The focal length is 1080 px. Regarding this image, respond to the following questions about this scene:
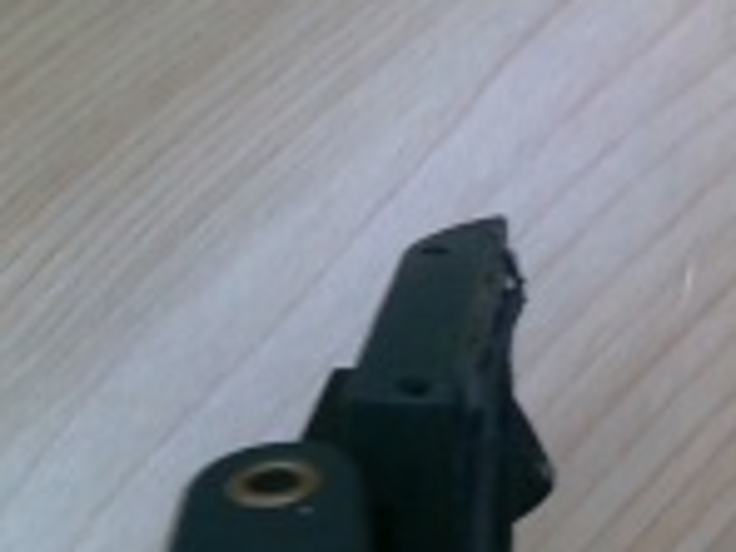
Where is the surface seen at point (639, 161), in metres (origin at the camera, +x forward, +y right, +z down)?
(0.172, 0.044, -0.019)

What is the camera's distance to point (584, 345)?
161 millimetres

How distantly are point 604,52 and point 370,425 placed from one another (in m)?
0.120

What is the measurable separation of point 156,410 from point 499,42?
0.079 m

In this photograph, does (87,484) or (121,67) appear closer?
(87,484)

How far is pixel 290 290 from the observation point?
0.163 meters

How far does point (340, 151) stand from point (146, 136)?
29 mm

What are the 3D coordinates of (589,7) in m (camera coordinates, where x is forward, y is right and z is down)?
(0.181, 0.038, -0.046)

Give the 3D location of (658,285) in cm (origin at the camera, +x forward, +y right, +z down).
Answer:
(16.5, 4.6, 0.2)

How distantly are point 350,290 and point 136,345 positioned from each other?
0.031 metres

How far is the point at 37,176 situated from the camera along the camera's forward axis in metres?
0.169

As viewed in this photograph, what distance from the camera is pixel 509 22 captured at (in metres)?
0.179

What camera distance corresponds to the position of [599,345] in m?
0.161

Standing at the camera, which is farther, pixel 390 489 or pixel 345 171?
pixel 345 171

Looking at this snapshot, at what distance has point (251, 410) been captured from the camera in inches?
6.21

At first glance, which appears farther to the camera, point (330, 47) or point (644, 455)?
point (330, 47)

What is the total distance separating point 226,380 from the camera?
159 mm

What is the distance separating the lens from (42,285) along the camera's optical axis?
0.163 meters

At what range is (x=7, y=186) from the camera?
16.8 cm

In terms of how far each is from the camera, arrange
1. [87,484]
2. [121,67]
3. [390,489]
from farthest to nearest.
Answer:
[121,67], [87,484], [390,489]

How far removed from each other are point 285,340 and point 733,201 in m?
0.074

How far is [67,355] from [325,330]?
0.035 metres

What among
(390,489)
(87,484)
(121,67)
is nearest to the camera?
(390,489)
